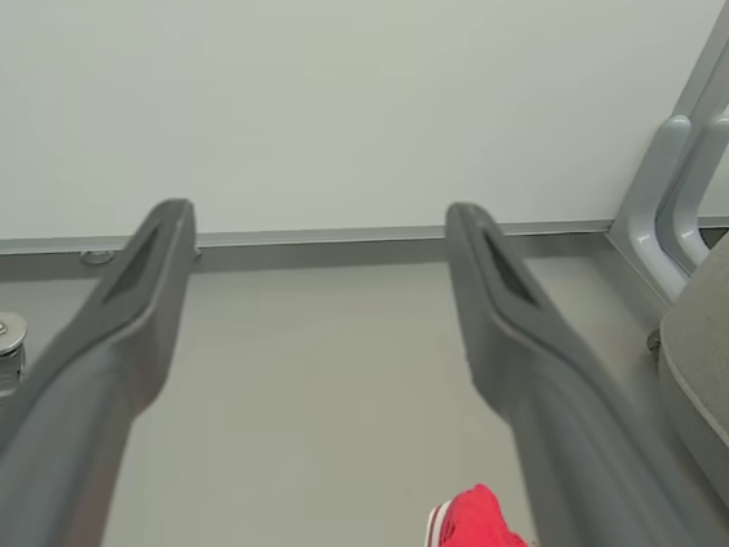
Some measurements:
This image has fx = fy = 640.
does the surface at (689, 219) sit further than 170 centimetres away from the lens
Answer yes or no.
no
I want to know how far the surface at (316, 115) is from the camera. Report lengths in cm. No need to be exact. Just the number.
63
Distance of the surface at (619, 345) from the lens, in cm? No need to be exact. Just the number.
73
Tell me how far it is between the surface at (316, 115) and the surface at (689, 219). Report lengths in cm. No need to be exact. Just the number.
50
